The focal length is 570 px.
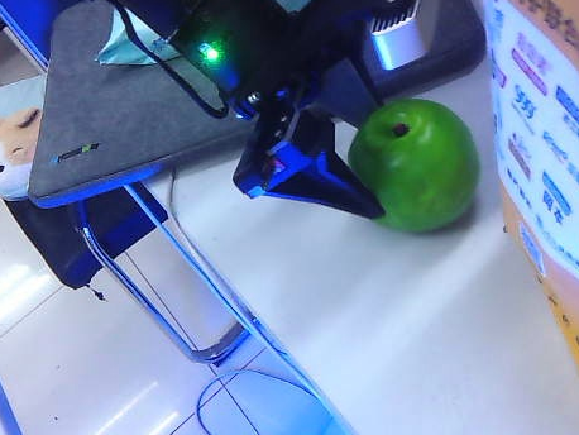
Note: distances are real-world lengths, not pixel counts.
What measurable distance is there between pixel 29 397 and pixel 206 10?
1.417 metres

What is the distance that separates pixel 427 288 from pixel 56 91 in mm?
436

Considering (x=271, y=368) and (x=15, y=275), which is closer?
(x=271, y=368)

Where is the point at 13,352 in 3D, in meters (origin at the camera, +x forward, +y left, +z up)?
(1.556, 0.749, -0.365)

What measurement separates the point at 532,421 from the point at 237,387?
104.3cm

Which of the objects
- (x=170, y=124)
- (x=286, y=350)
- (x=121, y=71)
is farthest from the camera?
(x=121, y=71)

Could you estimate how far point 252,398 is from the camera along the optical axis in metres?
1.239

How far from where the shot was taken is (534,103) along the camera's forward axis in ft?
0.614

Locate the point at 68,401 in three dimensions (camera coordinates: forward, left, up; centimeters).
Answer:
(139.1, 53.5, -44.7)

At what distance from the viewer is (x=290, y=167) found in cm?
29.6

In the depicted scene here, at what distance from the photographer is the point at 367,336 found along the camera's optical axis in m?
0.348

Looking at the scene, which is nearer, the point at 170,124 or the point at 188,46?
the point at 188,46

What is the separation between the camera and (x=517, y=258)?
34.5cm

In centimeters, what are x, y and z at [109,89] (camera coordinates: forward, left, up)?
(56.8, 17.7, 12.6)

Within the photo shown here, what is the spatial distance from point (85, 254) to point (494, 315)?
808 mm

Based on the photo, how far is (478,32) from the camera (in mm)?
448

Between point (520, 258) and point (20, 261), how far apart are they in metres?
1.729

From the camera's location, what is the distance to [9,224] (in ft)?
6.264

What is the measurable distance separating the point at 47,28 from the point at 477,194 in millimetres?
545

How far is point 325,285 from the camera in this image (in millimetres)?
381

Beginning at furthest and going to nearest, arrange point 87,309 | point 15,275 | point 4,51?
point 4,51 → point 15,275 → point 87,309

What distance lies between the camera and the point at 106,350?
1.444 meters

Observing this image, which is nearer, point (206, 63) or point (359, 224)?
point (206, 63)
